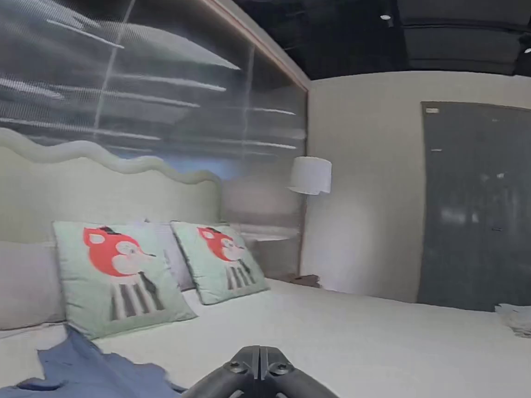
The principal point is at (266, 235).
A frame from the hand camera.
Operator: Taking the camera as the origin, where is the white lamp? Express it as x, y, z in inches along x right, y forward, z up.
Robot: (15.2, 87.3, 21.1)
